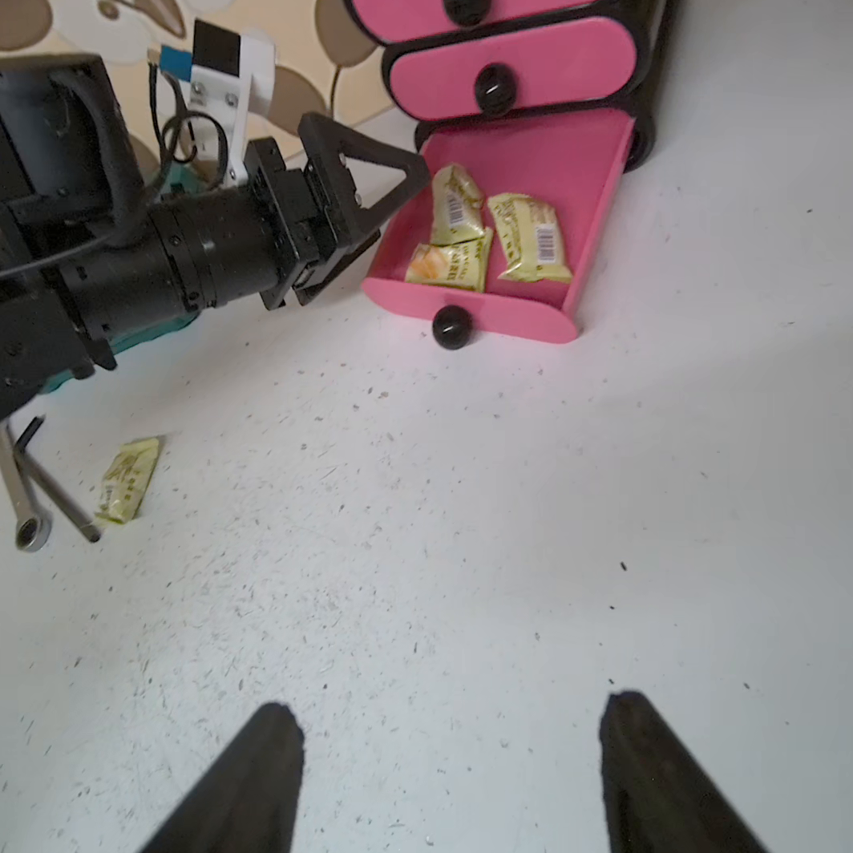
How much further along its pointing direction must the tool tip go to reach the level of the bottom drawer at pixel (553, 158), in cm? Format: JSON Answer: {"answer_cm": 40.8}
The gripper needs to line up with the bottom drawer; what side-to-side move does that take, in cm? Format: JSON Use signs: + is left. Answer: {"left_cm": -8.8}
